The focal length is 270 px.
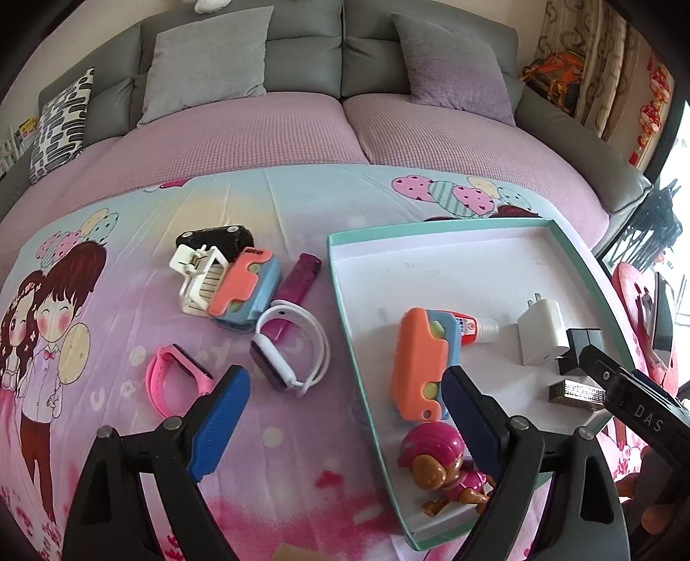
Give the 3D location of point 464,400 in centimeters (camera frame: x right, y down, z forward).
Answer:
(4.2, 3.6, 8.0)

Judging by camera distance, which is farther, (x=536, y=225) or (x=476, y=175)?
(x=476, y=175)

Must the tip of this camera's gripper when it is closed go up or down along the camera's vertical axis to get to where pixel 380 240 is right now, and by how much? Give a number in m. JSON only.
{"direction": "up", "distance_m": 0.083}

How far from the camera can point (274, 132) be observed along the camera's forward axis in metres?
0.394

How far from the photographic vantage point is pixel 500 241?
0.254 metres

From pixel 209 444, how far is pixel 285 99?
75.0cm

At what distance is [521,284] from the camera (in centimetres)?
22.5

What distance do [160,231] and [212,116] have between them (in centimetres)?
40.8

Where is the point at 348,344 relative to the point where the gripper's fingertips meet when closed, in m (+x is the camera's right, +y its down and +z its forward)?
(0.003, -0.007, 0.026)

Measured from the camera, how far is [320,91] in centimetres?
66.0

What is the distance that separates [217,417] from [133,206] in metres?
0.353

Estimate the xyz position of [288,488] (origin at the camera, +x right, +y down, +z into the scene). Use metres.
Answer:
(-0.034, 0.117, 0.130)

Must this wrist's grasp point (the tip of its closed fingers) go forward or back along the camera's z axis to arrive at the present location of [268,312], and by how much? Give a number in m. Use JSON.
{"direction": "forward", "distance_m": 0.036}

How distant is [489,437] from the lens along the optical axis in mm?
61

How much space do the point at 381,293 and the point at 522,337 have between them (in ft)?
0.418

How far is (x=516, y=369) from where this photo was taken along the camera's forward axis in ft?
0.580

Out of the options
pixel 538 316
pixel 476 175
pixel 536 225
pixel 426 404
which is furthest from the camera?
pixel 476 175

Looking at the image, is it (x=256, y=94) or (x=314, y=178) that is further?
(x=256, y=94)

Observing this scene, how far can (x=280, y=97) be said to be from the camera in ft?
1.803

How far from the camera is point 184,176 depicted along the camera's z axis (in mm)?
335

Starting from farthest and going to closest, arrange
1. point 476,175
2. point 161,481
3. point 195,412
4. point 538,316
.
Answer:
point 476,175 → point 538,316 → point 195,412 → point 161,481

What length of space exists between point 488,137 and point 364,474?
68.3 centimetres

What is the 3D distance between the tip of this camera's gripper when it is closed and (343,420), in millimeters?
52

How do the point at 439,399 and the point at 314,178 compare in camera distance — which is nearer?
the point at 439,399

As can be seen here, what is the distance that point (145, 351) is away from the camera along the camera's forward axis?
16.9cm

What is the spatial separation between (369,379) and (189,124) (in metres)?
0.627

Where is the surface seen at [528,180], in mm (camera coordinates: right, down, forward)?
(381, -243, 411)
